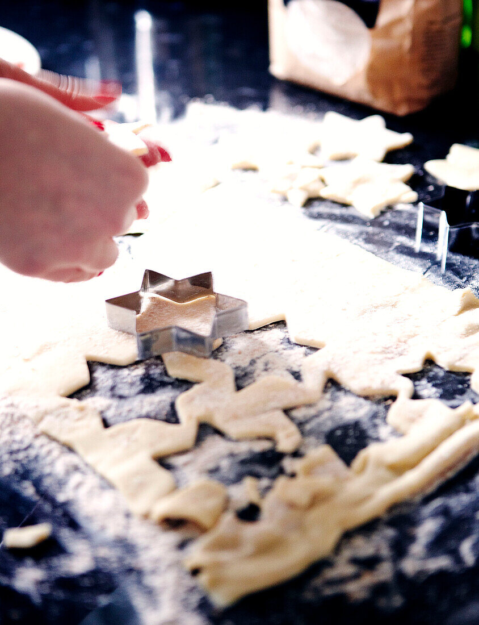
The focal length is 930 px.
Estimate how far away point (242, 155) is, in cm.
64.7
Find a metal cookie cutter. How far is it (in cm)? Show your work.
Location: (176, 334)
Opposite edges: (106, 314), (247, 316)
Size in pixels = √((247 − 106)² + (316 − 314)²) = 141 px
True size ≈ 7.1 cm
Distance from the camera = focal length × true size / size in pixels = 930 × 7.1 / 141 = 46.8 cm
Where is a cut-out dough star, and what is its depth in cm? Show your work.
Location: (356, 138)
Opposite edges: (314, 141), (411, 139)
Size in pixels = √((411 − 314)² + (141 − 139)²) = 97 px
True size ≈ 7.1 cm
Distance from the camera = focal length × true size / size in pixels = 930 × 7.1 / 97 = 68.1 cm
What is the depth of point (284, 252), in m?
0.54
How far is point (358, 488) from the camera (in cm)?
38.9
